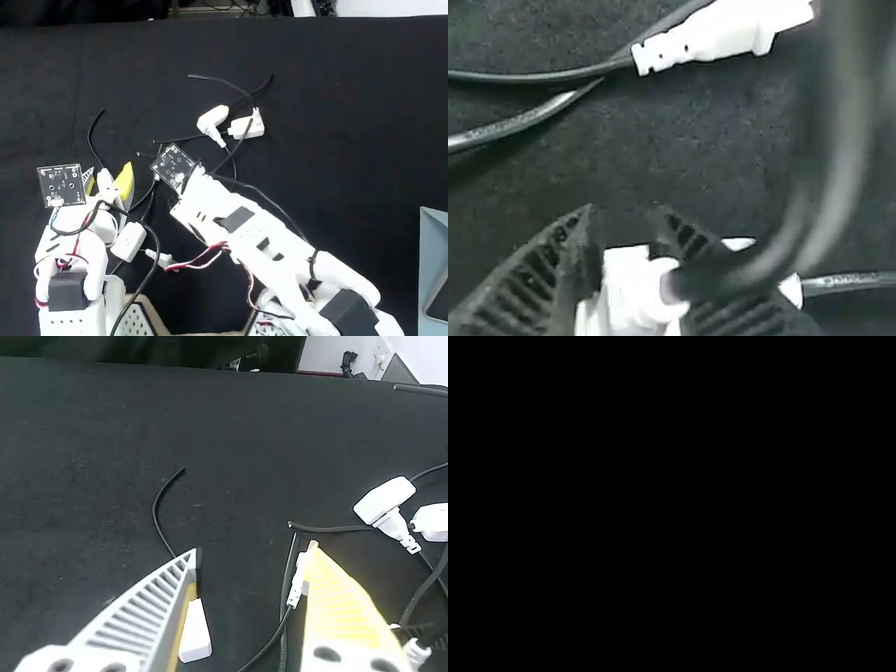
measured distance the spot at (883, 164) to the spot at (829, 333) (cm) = 4.9
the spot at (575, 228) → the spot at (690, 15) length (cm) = 7.3
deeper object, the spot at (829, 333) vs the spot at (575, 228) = spot at (829, 333)
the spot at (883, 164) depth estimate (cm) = 16.6
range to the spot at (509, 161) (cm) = 15.4
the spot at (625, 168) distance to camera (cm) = 15.7
